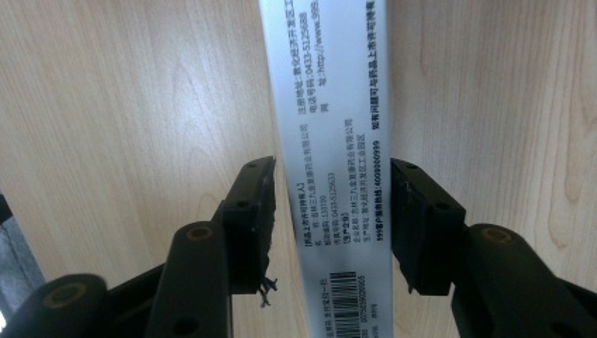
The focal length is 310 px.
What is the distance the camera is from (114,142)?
17.7cm

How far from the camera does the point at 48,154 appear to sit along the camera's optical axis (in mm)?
180

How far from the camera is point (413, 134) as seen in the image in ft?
0.571

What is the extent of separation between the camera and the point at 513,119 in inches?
6.71

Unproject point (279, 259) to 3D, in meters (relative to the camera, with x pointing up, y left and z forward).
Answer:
(-0.061, 0.012, 0.206)

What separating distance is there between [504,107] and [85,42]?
0.227 metres

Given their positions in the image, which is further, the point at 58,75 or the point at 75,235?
the point at 75,235

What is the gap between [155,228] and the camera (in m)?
0.198

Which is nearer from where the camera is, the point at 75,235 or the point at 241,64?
the point at 241,64

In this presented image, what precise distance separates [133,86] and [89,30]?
0.108 ft

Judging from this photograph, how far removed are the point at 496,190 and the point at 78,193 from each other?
25.9 cm

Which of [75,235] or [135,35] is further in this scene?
[75,235]

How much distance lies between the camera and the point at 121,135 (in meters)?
0.176

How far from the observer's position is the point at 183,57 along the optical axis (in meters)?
0.160

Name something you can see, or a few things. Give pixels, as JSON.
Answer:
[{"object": "barcode", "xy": [345, 306]}]

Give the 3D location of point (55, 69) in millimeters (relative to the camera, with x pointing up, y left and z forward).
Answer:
(53, 130, 163)

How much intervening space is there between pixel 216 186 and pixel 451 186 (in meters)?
0.143

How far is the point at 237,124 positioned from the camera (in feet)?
0.566
